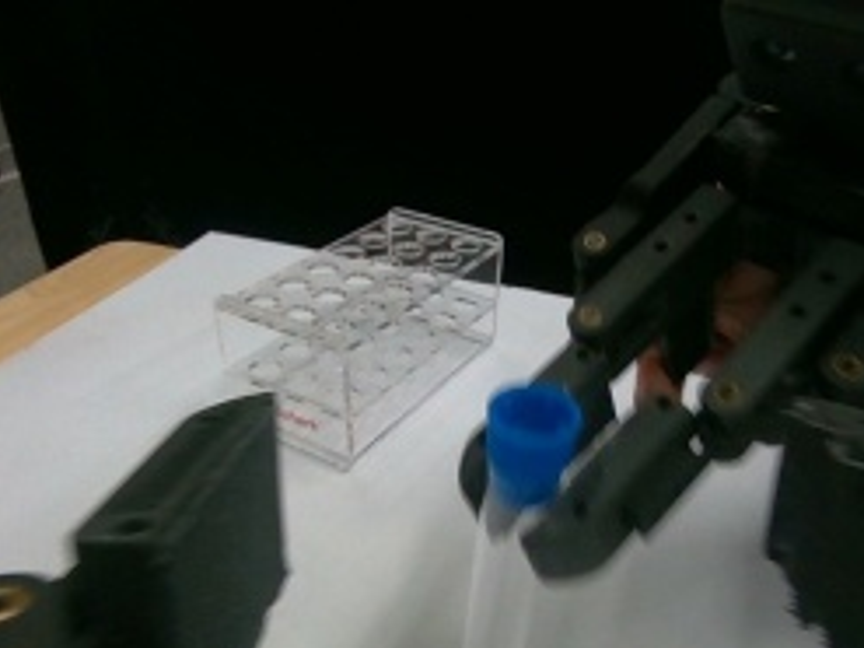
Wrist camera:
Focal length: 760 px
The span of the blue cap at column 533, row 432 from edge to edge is 1.5 cm.
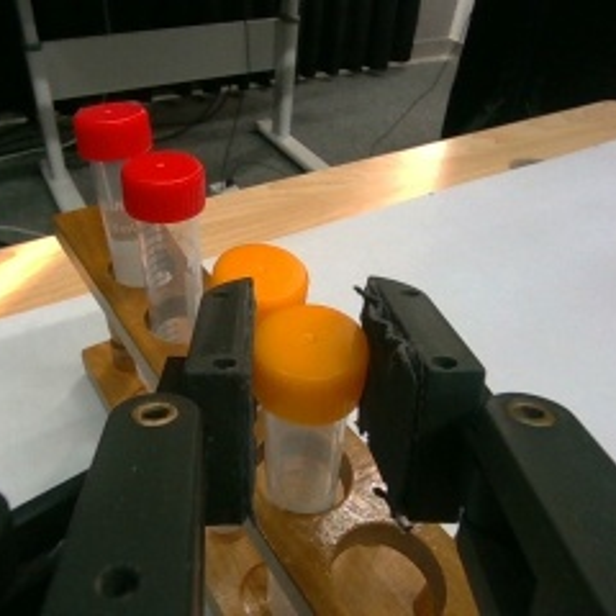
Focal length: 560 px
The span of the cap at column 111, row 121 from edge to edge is 2.1 cm.
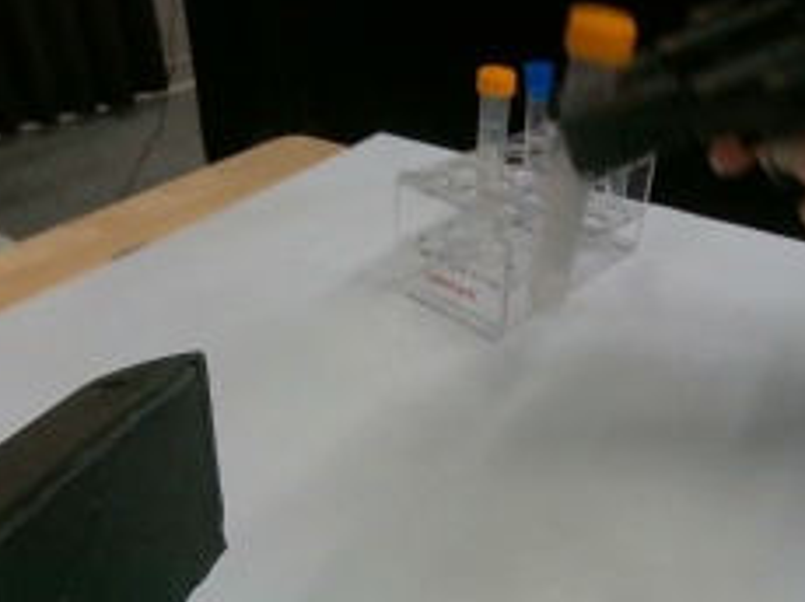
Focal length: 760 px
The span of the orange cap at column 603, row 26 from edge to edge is 2.1 cm.
